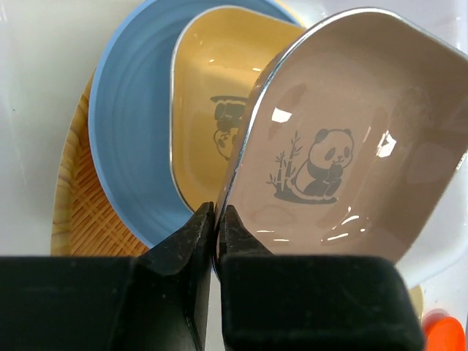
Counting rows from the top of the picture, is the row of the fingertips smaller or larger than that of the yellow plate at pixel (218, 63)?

The row number is larger for the fingertips.

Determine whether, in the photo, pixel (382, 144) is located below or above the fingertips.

Pixel (382, 144) appears above the fingertips in the photo.

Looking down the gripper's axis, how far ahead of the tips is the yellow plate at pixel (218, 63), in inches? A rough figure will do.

Estimated 4 inches.

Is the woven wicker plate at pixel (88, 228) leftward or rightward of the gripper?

Left, no doubt.

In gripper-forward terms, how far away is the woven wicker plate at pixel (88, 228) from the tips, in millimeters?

7 millimeters ahead.

